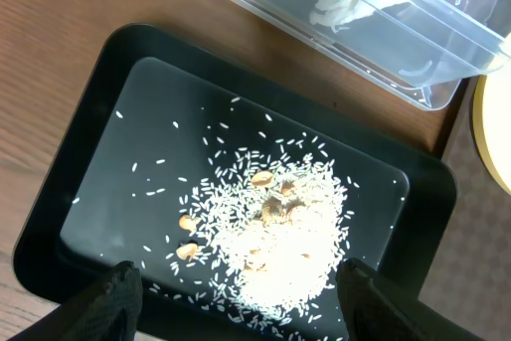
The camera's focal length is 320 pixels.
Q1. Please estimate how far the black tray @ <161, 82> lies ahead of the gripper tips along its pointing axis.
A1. 17.4cm

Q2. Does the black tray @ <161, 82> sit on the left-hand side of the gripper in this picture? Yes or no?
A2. Yes

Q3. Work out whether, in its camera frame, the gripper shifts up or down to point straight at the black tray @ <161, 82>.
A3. Up

